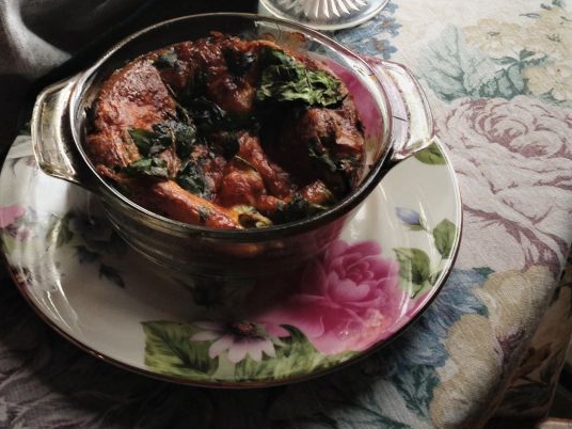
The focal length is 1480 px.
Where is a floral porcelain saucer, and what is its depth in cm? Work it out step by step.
Position in the image: (249, 315)
Edges: (15, 280), (444, 280)
Size in pixels = 444 - 15 = 429 px
True size ≈ 19.6 cm
Depth = focal length · true size / size in pixels = 1480 · 19.6 / 429 = 67.6 cm
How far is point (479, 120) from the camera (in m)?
0.77
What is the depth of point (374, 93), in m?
0.69
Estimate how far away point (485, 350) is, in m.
0.67
